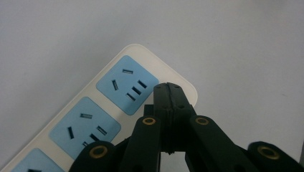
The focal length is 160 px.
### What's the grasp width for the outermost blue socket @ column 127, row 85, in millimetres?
About 34 millimetres, judging by the image.

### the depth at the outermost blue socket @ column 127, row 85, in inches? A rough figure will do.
Around 4 inches.

